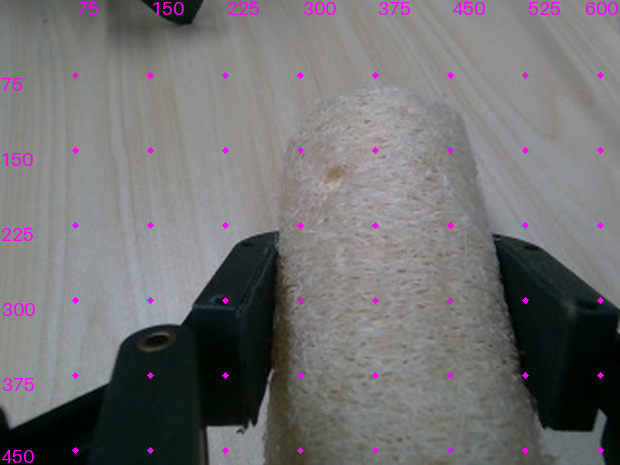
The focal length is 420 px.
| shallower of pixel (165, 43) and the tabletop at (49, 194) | the tabletop at (49, 194) |
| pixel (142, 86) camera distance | 19 cm |
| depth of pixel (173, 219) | 15 cm |
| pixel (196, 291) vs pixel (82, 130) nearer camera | pixel (196, 291) |
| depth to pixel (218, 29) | 20 cm |
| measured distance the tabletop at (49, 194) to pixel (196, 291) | 8 cm |
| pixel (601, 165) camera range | 14 cm |
